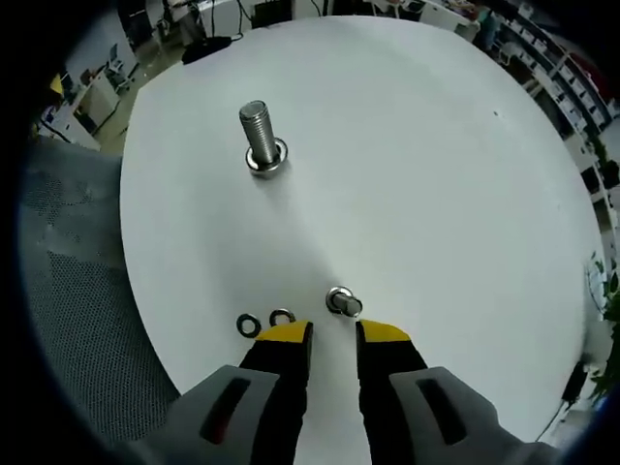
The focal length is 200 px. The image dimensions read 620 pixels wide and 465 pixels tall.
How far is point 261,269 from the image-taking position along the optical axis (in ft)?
0.479

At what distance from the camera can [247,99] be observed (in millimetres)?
196

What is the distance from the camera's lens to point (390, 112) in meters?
0.200

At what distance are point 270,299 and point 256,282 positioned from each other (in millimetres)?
17

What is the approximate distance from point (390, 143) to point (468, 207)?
103 millimetres

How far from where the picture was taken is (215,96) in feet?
0.651

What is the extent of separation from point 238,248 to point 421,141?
0.208 m

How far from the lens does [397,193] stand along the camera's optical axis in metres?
0.170

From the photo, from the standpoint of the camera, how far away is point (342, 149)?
0.179 metres

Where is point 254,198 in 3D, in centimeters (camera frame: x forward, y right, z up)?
(16.1, -5.9, 2.8)

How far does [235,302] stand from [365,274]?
0.331 feet

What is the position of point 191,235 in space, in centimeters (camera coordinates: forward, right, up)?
(14.9, -11.6, -0.3)

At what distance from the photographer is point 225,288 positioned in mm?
140

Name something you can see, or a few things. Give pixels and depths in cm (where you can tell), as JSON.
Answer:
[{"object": "white table", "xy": [416, 165], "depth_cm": 18.1}, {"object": "threaded steel stud", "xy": [260, 132], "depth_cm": 12.1}, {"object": "chair", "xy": [69, 310]}]

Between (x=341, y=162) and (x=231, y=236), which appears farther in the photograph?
(x=341, y=162)

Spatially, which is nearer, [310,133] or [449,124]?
[310,133]

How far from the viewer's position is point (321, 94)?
20.1 cm

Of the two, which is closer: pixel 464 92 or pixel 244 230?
pixel 244 230
